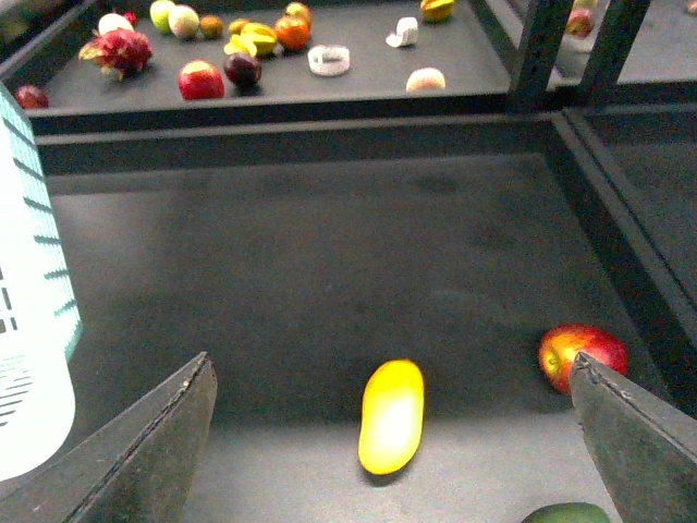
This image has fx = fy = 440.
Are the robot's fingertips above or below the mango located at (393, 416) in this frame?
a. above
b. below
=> a
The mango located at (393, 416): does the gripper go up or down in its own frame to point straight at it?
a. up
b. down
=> b
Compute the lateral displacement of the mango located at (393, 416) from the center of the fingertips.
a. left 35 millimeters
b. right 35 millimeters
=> b
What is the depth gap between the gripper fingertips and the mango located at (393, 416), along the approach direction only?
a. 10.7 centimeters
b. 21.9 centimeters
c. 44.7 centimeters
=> b
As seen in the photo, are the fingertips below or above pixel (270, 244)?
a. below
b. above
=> a
